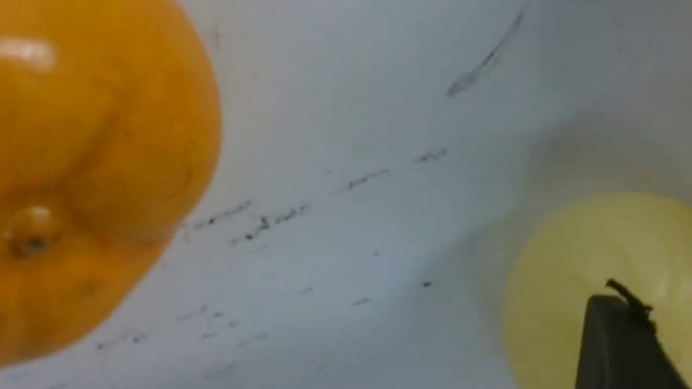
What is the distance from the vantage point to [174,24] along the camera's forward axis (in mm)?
120

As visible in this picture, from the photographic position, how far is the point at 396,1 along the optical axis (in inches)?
6.23

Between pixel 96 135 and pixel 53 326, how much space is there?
34 mm

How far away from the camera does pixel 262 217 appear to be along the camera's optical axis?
16.5 cm

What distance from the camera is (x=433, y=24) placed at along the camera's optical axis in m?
0.158

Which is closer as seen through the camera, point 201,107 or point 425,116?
point 201,107

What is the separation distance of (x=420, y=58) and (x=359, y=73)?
14 mm

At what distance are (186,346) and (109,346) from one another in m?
0.017

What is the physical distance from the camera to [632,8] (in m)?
0.156

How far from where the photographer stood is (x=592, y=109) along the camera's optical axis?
0.159 m

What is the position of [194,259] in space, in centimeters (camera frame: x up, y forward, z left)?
(-1.5, 16.6, 3.4)

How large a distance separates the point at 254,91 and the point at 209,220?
3.1cm

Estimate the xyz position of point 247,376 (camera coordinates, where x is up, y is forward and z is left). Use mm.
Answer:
(-42, 169, 23)

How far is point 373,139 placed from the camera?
0.162 metres

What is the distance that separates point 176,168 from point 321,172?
0.047 metres

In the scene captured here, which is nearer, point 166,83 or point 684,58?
point 166,83

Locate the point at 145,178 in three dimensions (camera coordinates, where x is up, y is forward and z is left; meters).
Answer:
(0.003, 0.117, 0.032)

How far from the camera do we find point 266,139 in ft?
0.533

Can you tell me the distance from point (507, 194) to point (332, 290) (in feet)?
0.151

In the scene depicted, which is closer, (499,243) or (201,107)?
(201,107)

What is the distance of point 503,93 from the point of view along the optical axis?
0.523 ft
